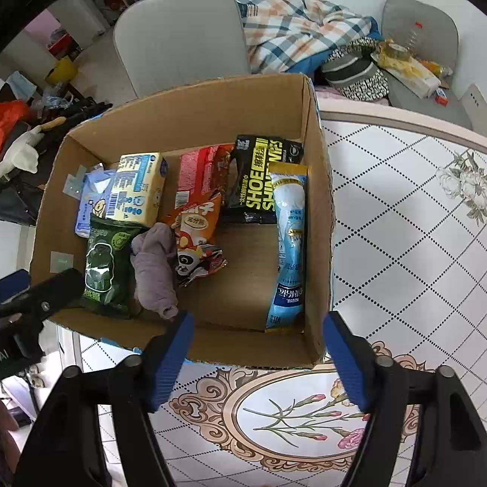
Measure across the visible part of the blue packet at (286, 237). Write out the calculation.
Actual size ≈ 16.4 cm
Opposite edges: (284, 327), (288, 163)
Apparent size = √((288 − 284)² + (327 − 163)²) = 164 px
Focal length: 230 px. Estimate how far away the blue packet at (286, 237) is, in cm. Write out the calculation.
Distance from the camera = focal length × actual size / apparent size = 230 × 16.4 / 164 = 23.0 cm
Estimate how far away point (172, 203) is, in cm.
28.0
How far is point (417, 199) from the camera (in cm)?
24.6
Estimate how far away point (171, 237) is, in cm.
25.3
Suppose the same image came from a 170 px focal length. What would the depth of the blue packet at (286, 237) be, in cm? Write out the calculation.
Distance from the camera = focal length × actual size / apparent size = 170 × 16.4 / 164 = 17.0 cm
